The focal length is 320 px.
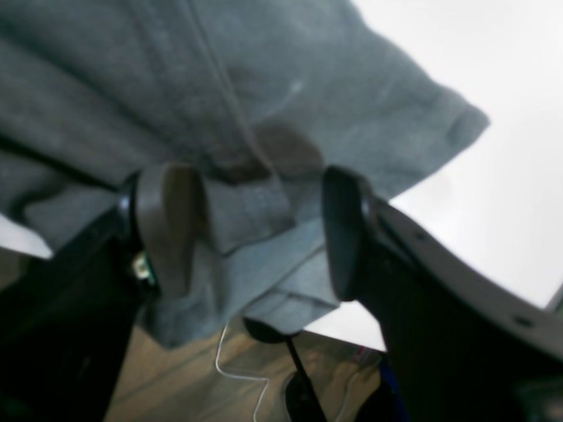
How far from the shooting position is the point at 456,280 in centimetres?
6.5

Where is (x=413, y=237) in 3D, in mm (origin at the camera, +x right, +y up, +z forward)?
(30, -6, 77)

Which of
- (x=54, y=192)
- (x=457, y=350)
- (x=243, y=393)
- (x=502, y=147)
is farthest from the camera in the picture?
(x=243, y=393)

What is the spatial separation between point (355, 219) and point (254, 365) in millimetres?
1062

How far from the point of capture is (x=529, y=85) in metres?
0.155

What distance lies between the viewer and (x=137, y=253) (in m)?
0.081

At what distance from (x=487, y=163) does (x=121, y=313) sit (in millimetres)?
170

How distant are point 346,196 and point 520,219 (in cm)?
13.7

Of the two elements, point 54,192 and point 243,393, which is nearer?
point 54,192

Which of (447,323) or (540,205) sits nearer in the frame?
(447,323)

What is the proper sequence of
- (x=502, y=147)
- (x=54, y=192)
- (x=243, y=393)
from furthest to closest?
(x=243, y=393) > (x=502, y=147) > (x=54, y=192)

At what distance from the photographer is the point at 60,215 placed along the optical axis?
10.2cm

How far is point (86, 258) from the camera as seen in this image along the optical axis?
0.067 meters

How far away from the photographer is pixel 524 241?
185 mm

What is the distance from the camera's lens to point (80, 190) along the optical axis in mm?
104

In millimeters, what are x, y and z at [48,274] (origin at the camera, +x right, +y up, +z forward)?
(-48, -13, 63)

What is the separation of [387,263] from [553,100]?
0.487ft

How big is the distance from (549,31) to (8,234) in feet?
0.785

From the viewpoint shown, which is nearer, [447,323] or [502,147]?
[447,323]

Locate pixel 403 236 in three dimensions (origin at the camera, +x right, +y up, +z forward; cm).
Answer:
(2.8, -0.6, 7.7)

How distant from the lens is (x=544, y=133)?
166 mm

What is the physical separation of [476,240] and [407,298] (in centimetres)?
12.5

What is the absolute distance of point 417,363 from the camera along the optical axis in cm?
7.3
